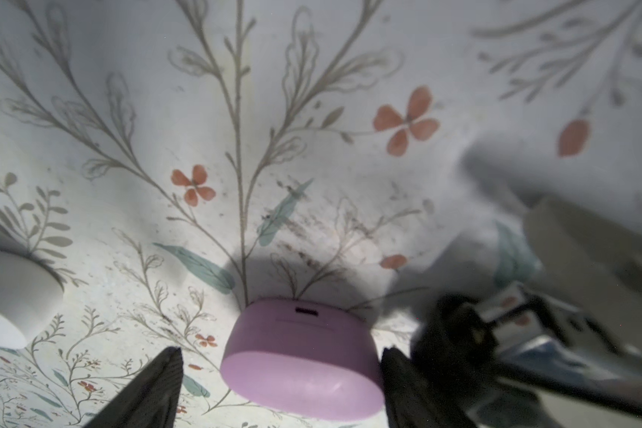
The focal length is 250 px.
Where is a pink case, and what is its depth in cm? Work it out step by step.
Position in the image: (302, 372)
Edges: (226, 346), (380, 371)
Apparent size = sqrt((380 - 226)^2 + (371 - 346)^2) = 156 px
True size ≈ 5.4 cm
Distance from the camera = focal length * true size / apparent size = 250 * 5.4 / 156 = 8.7 cm
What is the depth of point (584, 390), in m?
0.066
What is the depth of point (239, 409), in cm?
17.6
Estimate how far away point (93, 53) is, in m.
0.065
